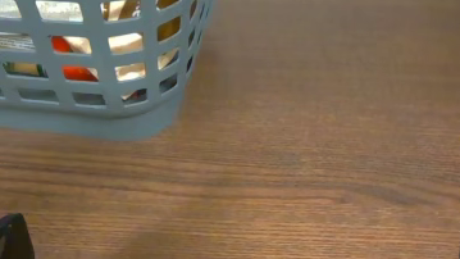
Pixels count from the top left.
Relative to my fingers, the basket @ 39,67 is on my left.
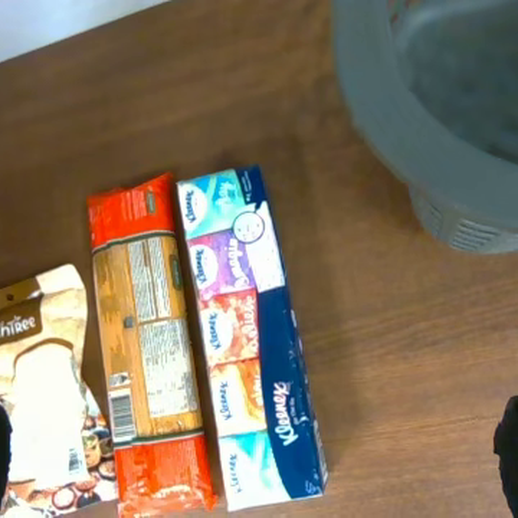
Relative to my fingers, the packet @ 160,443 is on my left.
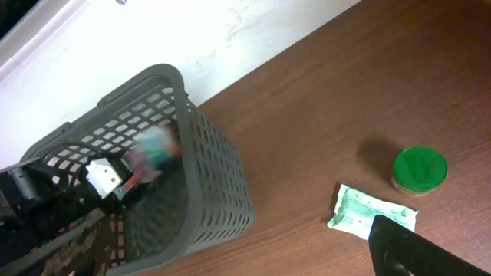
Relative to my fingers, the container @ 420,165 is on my right.
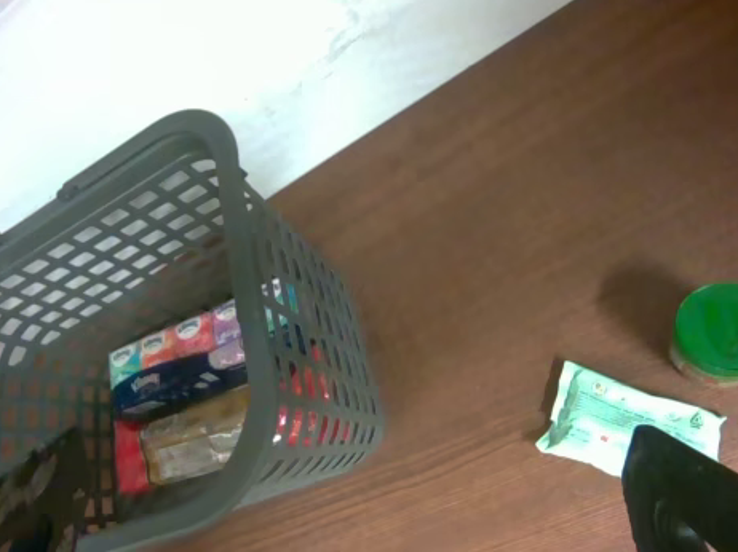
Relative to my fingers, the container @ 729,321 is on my right.
